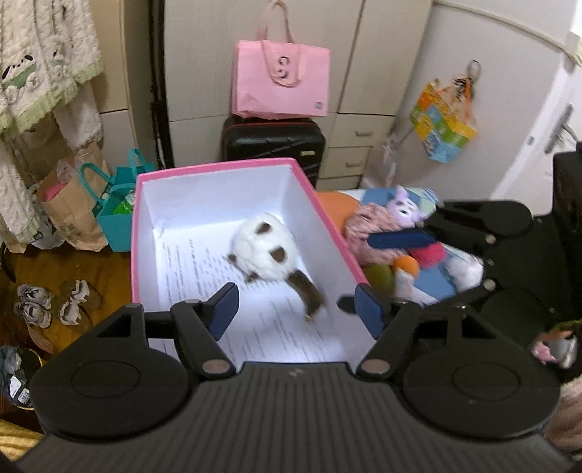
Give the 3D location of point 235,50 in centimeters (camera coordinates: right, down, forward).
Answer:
(-20.0, -59.4, 77.6)

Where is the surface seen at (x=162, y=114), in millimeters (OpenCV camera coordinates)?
(-505, -424, 896)

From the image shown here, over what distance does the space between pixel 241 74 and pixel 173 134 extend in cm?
36.7

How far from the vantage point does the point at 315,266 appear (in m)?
0.343

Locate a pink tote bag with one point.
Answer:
(282, 84)

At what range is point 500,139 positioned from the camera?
0.699m

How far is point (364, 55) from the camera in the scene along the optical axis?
3.043 feet

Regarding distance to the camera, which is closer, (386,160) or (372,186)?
(386,160)

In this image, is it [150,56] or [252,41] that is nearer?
[252,41]

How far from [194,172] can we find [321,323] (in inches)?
9.62

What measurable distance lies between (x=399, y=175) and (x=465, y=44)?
74.6 centimetres

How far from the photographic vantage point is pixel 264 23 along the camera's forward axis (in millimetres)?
727

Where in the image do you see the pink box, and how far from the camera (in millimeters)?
(294, 200), 369 millimeters

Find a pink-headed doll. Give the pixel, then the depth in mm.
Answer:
(402, 209), 443 mm

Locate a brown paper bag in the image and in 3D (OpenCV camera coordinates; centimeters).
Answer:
[67, 211], at (-77.9, -4.5, 69.5)

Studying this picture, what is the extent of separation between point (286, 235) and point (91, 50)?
88.3cm

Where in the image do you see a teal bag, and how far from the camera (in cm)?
[113,218], 74.4 cm

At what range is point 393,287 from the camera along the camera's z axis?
0.339m

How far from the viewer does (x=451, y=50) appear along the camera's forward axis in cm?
80.7

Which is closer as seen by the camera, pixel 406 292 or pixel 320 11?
pixel 406 292

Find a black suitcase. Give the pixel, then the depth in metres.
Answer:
(273, 142), 0.868 metres

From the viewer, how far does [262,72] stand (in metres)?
0.781

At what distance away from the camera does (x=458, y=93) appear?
795 mm
